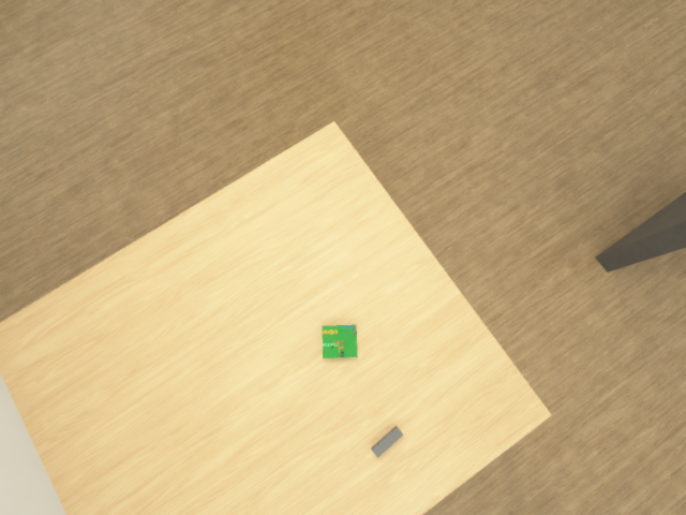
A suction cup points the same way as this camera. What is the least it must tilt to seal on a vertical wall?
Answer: Roughly 77 degrees.
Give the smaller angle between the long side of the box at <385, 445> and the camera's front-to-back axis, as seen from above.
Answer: Roughly 51 degrees.
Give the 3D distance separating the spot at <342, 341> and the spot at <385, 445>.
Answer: Roughly 192 millimetres.
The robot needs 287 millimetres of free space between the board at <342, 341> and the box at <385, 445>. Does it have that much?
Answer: No.
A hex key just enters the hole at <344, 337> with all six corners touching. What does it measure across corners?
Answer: Roughly 29 millimetres.
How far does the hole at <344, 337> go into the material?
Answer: Roughly 3 millimetres.
